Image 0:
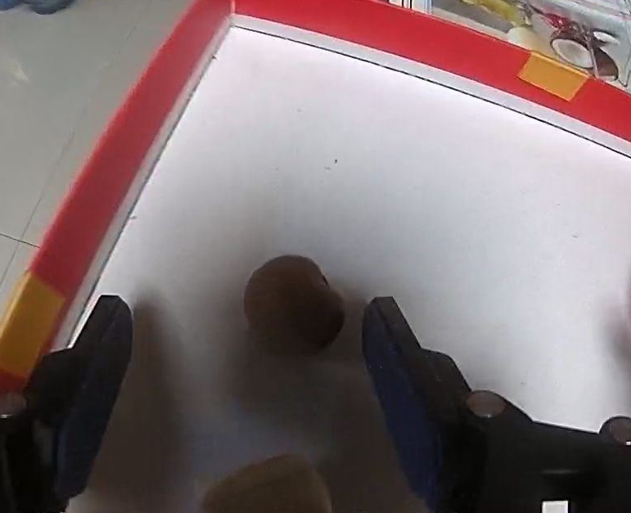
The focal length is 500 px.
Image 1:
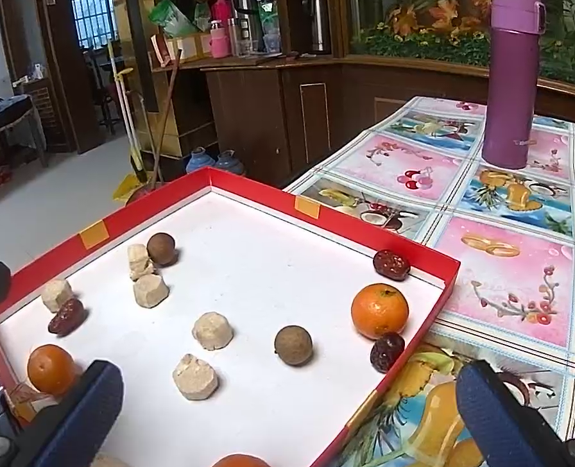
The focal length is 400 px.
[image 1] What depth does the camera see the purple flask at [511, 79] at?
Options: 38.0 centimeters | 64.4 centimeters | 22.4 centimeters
38.0 centimeters
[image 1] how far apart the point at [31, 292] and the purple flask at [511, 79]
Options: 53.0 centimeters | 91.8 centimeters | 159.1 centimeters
53.0 centimeters
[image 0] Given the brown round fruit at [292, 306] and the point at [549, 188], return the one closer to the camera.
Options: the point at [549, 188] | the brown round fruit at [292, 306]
the brown round fruit at [292, 306]
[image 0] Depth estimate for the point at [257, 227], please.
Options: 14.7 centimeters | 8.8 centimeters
14.7 centimeters
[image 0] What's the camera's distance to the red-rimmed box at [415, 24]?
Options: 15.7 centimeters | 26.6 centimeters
15.7 centimeters
